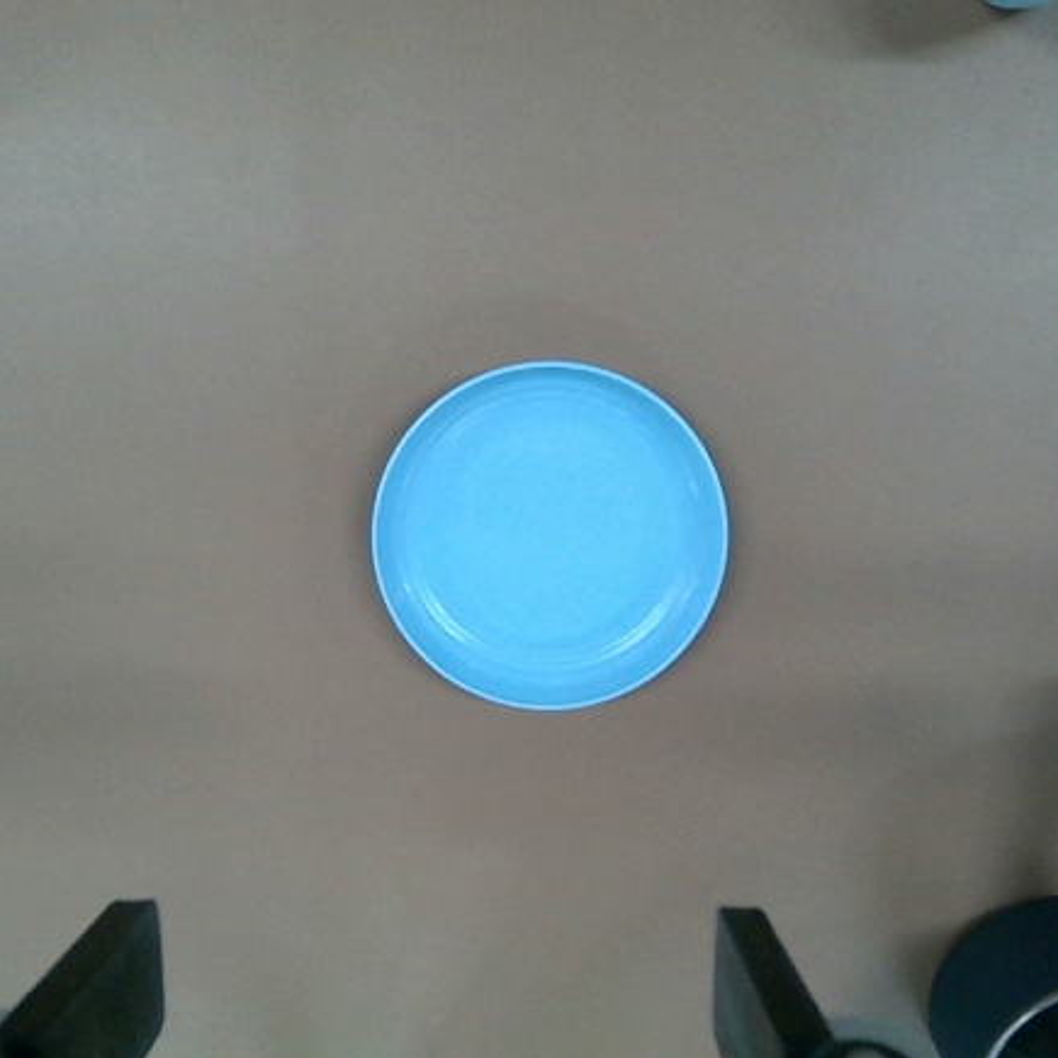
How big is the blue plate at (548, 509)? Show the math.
Actual size ≈ 19.8 cm
Edges: (373, 536), (726, 536)
Apparent size = 726 − 373 = 353 px
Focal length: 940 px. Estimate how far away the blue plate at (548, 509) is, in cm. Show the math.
Distance = focal length × actual size / apparent size = 940 × 19.8 / 353 = 52.7 cm
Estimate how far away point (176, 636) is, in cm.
56.6
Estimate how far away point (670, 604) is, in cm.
54.2
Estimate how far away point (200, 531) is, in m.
0.55
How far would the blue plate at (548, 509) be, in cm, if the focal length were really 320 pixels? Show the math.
Distance = focal length × actual size / apparent size = 320 × 19.8 / 353 = 17.9 cm
